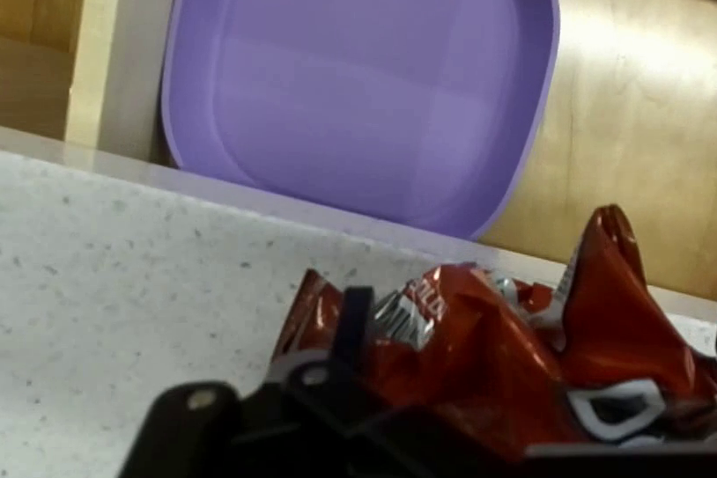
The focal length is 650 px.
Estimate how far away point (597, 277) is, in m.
0.154
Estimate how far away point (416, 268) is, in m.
0.210
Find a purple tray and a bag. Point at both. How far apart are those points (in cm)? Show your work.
Purple tray: pixel (377, 58), depth ~ 33.9 cm
Bag: pixel (474, 348), depth ~ 15.9 cm
Difference in the image plane ~ 12.8 cm
Depth difference = 33.9 - 15.9 = 18.0 cm
Distance = sqrt(difference in the image plane**2 + depth difference**2) = sqrt(12.8**2 + 18.0**2) = 22.1 cm
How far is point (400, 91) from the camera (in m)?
0.342
